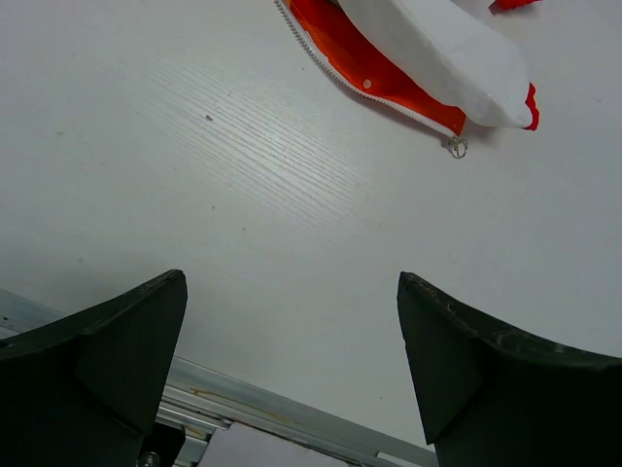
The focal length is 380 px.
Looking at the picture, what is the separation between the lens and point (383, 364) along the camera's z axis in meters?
0.42

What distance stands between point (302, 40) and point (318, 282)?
234 millimetres

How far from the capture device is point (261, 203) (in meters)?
0.36

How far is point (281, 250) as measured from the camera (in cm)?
37.2

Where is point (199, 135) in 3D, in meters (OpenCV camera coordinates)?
(-0.093, -0.091, 0.340)

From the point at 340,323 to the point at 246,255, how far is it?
12.3cm

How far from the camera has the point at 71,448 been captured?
8.0 centimetres

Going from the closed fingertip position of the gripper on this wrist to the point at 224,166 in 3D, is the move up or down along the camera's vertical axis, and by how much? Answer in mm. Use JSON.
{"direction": "up", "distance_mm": 81}

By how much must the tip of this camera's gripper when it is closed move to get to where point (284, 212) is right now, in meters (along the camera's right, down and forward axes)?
(-0.013, -0.041, 0.220)

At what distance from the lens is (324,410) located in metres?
0.40

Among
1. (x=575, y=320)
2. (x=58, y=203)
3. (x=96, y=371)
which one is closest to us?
(x=96, y=371)

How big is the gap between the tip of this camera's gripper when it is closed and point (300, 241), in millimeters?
228

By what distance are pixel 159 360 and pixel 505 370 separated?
0.334 feet

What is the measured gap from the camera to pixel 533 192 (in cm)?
46.0

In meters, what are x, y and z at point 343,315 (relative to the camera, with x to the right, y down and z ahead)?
(0.042, 0.082, 0.398)

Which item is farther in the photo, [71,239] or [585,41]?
[585,41]

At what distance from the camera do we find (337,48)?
0.36 metres

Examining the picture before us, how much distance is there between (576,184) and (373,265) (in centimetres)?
30.1

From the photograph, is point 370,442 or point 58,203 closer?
point 58,203

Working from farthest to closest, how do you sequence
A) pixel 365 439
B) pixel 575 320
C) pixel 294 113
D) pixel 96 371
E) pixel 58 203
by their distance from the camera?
pixel 575 320 → pixel 365 439 → pixel 294 113 → pixel 58 203 → pixel 96 371

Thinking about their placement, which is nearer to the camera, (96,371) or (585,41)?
(96,371)

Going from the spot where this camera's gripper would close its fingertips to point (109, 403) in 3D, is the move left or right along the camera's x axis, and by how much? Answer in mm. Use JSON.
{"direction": "left", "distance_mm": 43}

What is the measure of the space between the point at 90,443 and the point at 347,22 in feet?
1.24

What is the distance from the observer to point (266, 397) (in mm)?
382

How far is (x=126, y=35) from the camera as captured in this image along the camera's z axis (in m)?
0.32

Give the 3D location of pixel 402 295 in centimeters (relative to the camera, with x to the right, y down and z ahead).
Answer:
(3.7, 2.1, 14.1)

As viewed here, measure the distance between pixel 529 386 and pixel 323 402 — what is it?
371 mm
